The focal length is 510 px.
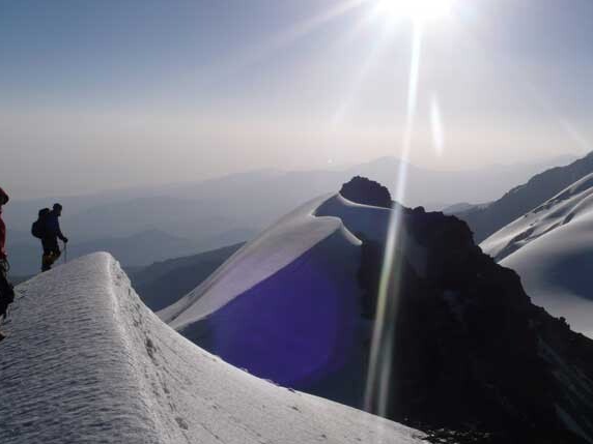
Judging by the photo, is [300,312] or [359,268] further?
[359,268]

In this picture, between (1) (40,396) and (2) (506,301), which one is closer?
(1) (40,396)

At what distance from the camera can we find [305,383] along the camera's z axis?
24.6 m

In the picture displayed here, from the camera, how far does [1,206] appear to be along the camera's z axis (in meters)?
8.99

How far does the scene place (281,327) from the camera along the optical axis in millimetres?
27730

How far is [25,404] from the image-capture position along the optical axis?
597cm

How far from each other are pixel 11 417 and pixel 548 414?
31.1 metres

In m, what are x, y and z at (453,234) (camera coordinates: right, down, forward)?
(12.81, 1.04, 41.07)

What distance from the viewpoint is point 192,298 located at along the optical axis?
1794 inches

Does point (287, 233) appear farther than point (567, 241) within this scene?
No

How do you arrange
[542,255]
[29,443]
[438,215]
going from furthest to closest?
[542,255] → [438,215] → [29,443]

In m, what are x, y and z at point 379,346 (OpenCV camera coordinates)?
(4.74, 7.02, 28.71)

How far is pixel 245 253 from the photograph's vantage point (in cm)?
5191

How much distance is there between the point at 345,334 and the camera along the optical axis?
2892 cm

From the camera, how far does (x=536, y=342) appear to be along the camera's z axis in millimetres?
35144

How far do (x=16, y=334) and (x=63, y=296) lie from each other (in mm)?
1546

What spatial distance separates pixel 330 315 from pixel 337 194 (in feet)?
101

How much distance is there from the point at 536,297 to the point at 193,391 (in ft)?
216

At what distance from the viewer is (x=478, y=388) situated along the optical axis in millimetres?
27020

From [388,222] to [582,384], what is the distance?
1925cm

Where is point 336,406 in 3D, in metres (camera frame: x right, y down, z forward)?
(1.38, 6.29, 17.45)

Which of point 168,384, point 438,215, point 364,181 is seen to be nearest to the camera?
point 168,384

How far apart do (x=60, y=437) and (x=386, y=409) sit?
20585mm
